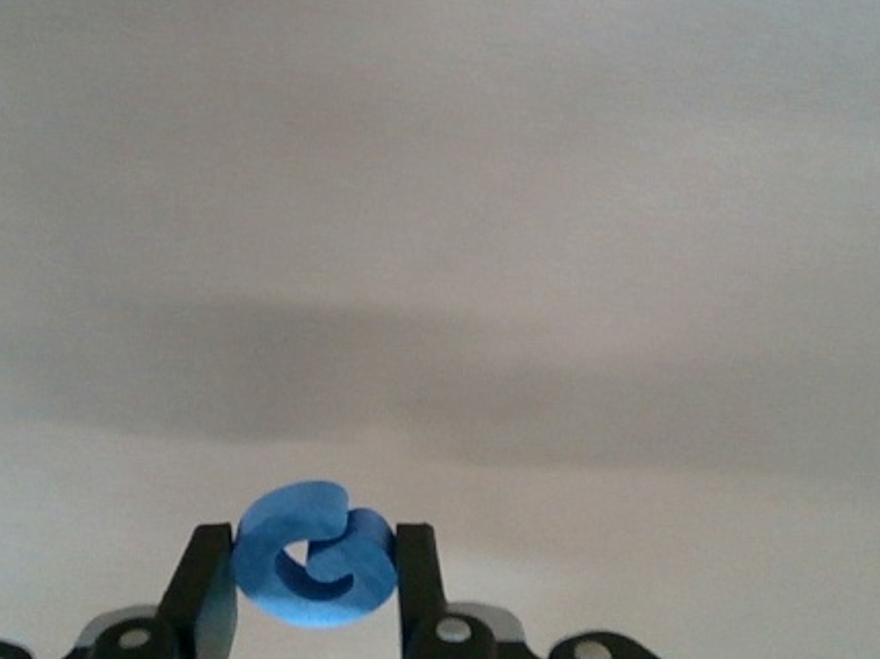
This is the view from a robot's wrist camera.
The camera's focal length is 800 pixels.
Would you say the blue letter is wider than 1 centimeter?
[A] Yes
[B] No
[A]
